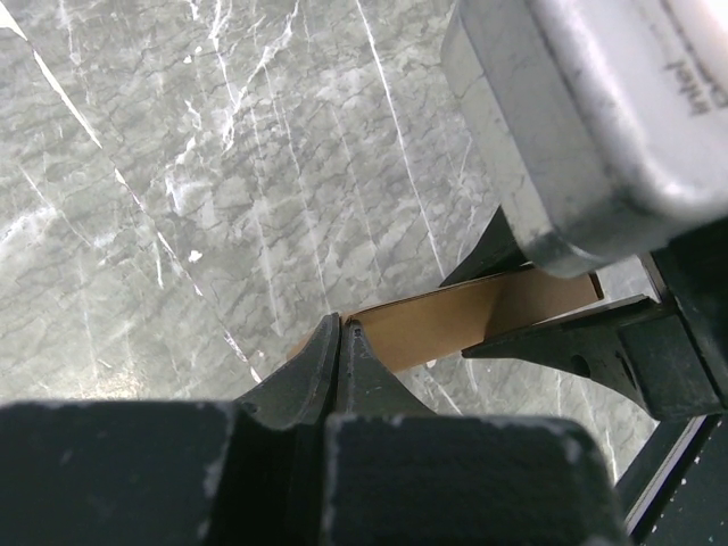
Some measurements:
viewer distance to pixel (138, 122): 24.1 centimetres
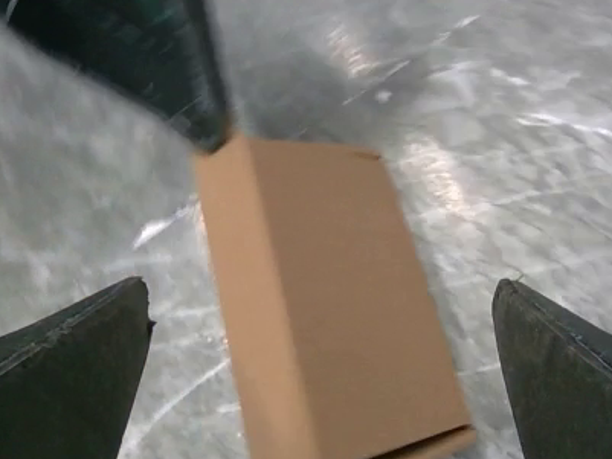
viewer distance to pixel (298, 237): 22.2 centimetres
